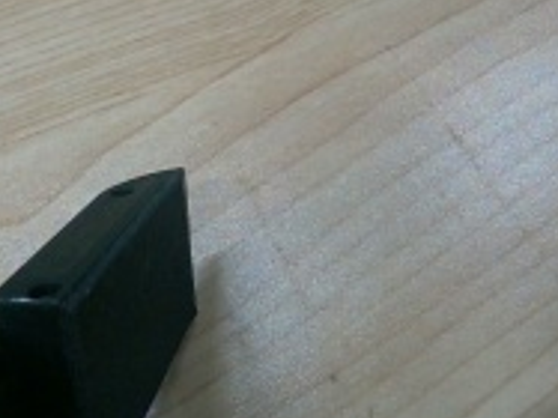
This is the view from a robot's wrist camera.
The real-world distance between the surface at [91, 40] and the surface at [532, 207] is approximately 9 cm.
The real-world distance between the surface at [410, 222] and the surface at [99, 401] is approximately 6 cm.
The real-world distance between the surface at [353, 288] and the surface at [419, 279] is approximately 1 cm.
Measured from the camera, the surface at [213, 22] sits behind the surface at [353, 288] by 3 cm.
